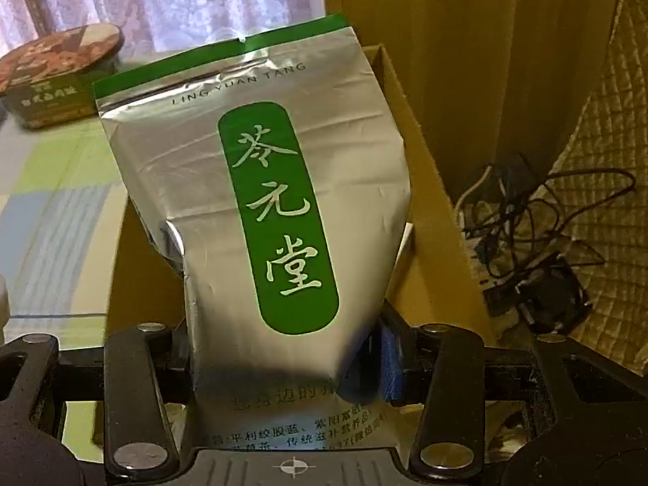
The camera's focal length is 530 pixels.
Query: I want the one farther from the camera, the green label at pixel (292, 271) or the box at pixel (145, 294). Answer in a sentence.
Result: As for the green label at pixel (292, 271) and the box at pixel (145, 294), the farther away is the box.
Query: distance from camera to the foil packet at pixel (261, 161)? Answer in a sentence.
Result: From where the picture was taken, the foil packet at pixel (261, 161) is about 116 mm away.
